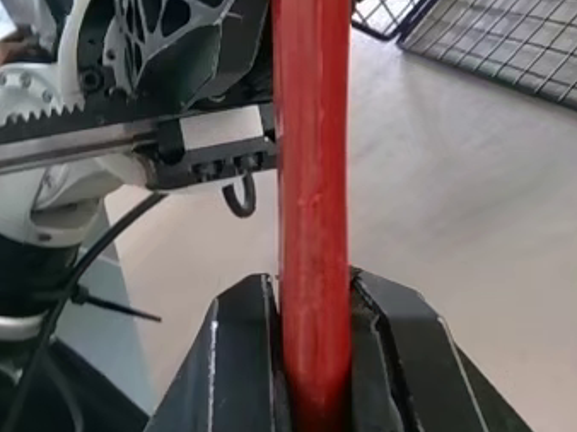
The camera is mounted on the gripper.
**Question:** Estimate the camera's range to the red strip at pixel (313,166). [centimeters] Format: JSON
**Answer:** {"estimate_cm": 6.8}

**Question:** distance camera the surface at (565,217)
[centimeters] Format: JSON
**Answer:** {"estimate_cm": 23.5}

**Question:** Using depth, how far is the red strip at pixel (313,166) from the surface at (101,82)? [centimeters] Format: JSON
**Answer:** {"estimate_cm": 10.6}

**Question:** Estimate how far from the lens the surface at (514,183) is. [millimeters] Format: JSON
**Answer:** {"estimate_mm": 256}

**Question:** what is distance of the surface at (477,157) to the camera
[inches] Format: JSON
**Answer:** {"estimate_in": 10.9}

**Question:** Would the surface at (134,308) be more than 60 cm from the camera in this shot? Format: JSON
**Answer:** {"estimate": false}

